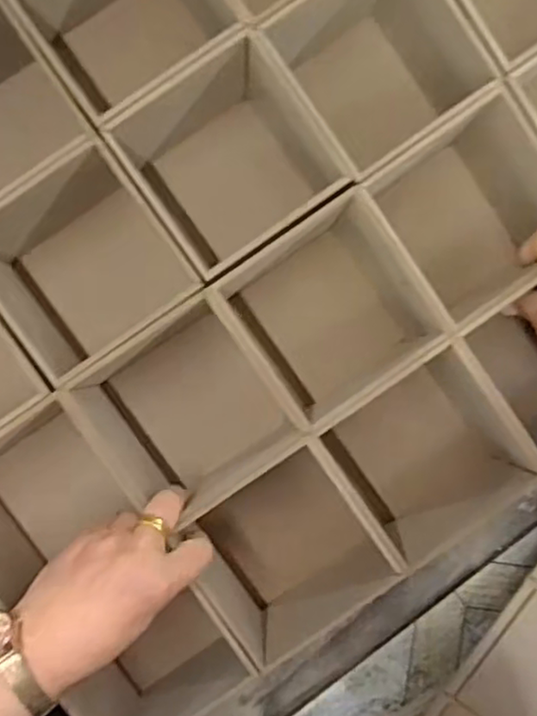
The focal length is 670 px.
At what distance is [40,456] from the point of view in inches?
19.69

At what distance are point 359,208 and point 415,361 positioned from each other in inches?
3.99

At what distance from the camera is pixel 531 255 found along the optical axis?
437 mm

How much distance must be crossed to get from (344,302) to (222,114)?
0.557ft

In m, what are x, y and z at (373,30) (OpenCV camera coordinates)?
(0.080, -0.247, 0.527)

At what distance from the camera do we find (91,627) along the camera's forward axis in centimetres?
36.4

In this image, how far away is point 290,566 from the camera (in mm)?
514

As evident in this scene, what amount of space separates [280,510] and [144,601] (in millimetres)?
157

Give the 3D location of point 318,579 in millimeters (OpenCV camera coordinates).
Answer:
(39, 176, 513)

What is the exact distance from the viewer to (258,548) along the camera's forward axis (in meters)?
0.512

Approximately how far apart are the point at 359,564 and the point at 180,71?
0.367 m

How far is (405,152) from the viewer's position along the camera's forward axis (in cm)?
42.4

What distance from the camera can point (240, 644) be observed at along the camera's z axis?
1.352 ft

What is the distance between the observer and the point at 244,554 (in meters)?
0.512

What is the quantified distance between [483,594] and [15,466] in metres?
0.381

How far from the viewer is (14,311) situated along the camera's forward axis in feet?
1.601

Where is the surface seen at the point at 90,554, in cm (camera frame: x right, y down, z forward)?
(-10.3, 11.6, 38.2)
